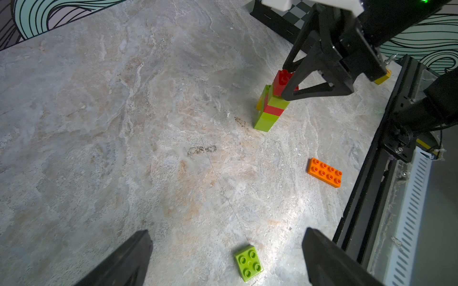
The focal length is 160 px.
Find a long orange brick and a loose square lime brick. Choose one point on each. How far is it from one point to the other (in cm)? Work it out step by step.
Long orange brick: at (325, 173), depth ≈ 31.6 cm
Loose square lime brick: at (248, 263), depth ≈ 24.3 cm
Difference in the image plane ≈ 19.9 cm
Depth difference = 31.6 − 24.3 = 7.3 cm
Straight-line distance = √(difference in the image plane² + depth difference²) = √(19.9² + 7.3²) = 21.2 cm
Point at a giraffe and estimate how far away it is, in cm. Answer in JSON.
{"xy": [272, 106], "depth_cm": 28.2}
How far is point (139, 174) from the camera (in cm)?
27.6
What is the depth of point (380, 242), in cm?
28.3
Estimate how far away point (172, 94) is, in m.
0.344
